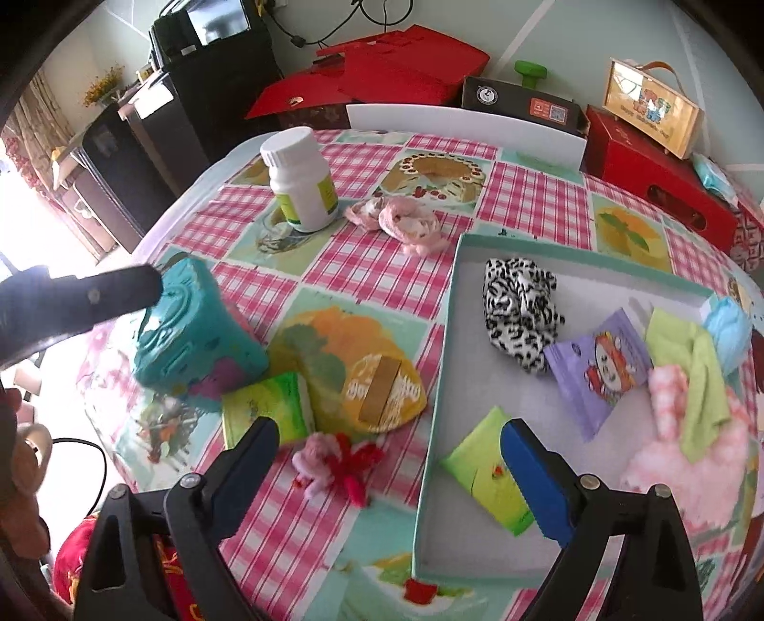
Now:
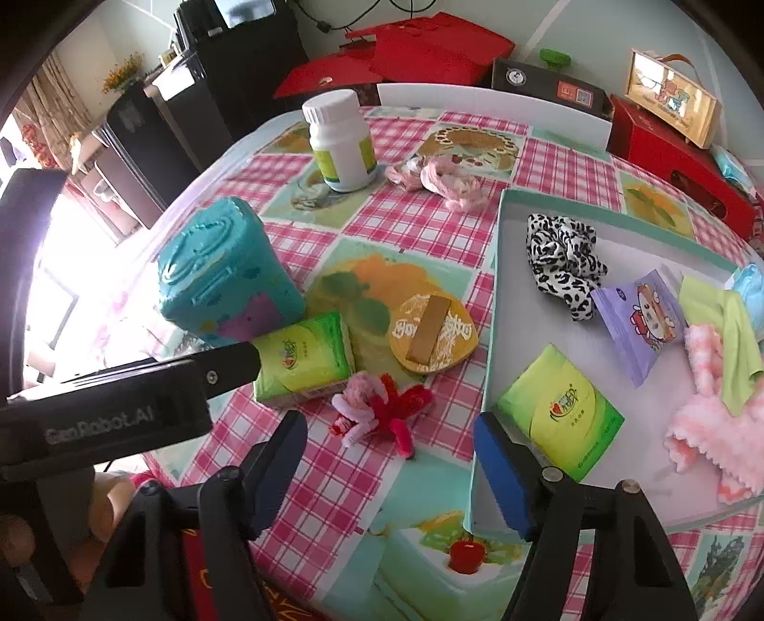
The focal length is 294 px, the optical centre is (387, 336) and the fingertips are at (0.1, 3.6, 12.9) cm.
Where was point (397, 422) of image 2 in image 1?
[351, 477]
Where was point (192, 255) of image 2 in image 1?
[157, 326]
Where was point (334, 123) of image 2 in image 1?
[291, 166]
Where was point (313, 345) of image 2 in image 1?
[274, 406]
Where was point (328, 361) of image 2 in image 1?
[288, 422]
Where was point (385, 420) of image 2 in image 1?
[340, 475]
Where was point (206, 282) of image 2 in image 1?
[171, 356]
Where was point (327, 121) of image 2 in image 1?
[284, 164]
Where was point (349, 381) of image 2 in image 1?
[307, 441]
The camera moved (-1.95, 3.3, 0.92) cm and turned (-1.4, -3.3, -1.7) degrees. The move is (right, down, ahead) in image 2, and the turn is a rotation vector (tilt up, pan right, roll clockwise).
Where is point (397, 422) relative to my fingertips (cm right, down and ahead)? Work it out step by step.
Match in image 1: (351, 477)
Lens distortion: too large to triangulate
Estimated depth ≈ 14.4 cm
Right of the camera = (x - centre x) × depth / focal length = (397 - 387) × 14.4 / 294 = 0.5 cm
Down from the camera = (y - centre y) × depth / focal length = (422 - 336) × 14.4 / 294 = 4.2 cm
Offset = (right, down, depth) - fingertips = (0.5, 4.2, 14.4) - (0.1, 3.6, 12.9) = (0.4, 0.6, 1.5) cm
Between the fingers? maybe
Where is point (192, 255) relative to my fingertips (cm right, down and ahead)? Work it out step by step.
Match in image 1: (157, 326)
Lens distortion: too large to triangulate
Estimated depth ≈ 13.6 cm
Right of the camera ≈ -11.1 cm
Down from the camera ≈ -4.6 cm
Offset = (right, down, depth) - fingertips = (-11.1, -4.6, 13.6) - (0.1, 3.6, 12.9) = (-11.2, -8.2, 0.7) cm
Between the fingers? no
